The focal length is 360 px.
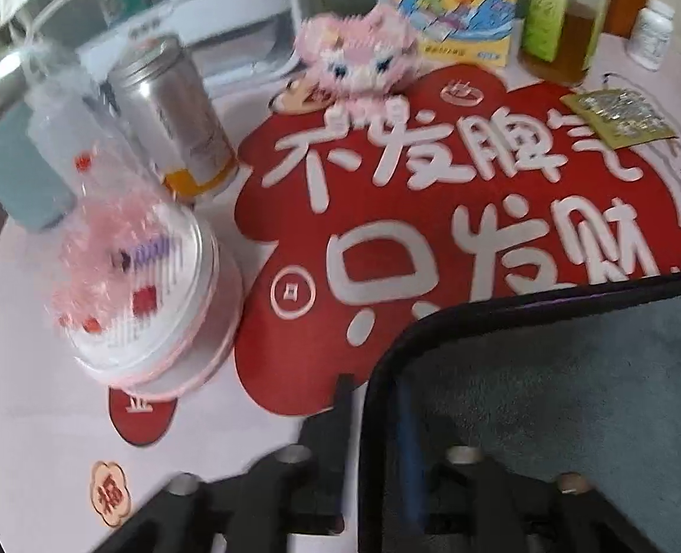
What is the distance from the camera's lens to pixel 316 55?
209 millimetres

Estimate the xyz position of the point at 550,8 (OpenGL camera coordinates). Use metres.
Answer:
(0.164, 0.225, -0.199)

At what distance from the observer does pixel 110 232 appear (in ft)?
0.420

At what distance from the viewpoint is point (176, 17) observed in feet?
0.706

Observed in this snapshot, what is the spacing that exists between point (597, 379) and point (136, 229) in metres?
0.220

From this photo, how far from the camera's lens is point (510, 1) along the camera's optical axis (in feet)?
0.713

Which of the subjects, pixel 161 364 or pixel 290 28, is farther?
pixel 290 28

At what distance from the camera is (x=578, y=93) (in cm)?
25.4

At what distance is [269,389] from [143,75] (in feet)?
0.599

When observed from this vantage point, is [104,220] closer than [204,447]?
Yes

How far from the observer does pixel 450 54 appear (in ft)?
0.932

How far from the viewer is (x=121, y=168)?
0.120 m

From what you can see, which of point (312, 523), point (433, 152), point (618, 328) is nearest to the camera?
point (312, 523)

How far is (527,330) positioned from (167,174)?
230mm

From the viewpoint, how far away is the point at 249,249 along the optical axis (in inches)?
8.41

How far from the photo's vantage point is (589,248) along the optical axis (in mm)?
180

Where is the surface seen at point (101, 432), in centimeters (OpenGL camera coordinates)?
(-14.8, -9.1, -17.0)

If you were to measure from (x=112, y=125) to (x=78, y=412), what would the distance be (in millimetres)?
179

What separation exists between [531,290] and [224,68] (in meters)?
0.321

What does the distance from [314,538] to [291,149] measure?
24.2 cm

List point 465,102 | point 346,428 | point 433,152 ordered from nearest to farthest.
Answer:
point 346,428
point 433,152
point 465,102

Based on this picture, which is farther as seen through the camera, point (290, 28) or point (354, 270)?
point (290, 28)

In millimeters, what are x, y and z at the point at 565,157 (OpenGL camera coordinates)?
(160, 89, -217)
